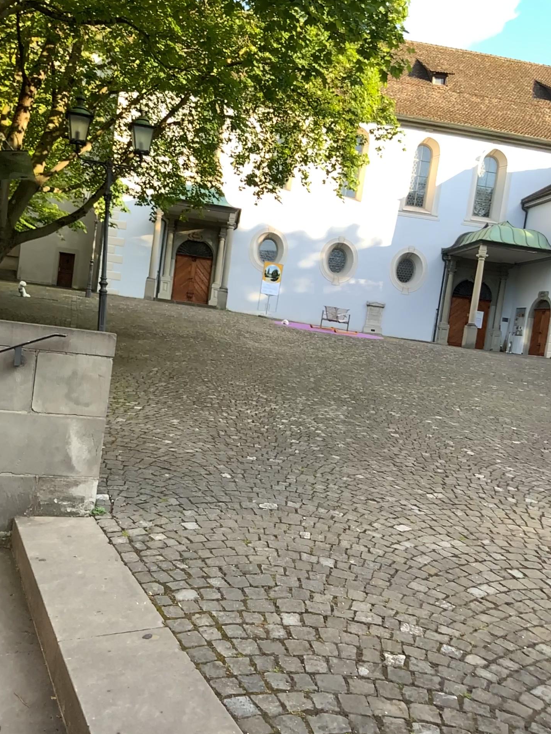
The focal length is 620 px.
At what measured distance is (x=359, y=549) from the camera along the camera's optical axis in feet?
10.1

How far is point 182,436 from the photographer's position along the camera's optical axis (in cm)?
489

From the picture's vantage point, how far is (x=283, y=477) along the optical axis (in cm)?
421

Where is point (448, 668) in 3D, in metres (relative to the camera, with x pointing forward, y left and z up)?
(2.07, -0.57, -1.00)

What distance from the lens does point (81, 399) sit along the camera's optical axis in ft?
10.1

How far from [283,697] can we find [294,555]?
111 centimetres

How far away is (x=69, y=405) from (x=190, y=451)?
5.21ft

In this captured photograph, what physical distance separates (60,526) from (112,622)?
95 cm

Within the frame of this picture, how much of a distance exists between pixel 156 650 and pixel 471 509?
271cm

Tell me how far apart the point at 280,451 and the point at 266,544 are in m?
1.94

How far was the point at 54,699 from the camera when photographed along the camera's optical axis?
1795mm

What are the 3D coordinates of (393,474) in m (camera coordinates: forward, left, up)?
(4.70, -0.89, -0.82)

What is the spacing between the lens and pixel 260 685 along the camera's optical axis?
1800 mm

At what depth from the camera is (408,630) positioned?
7.53ft

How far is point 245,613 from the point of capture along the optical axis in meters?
2.23

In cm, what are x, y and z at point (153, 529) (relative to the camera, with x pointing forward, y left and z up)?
(296, 58, -78)

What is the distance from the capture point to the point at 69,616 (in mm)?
2055

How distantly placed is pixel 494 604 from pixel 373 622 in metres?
0.65
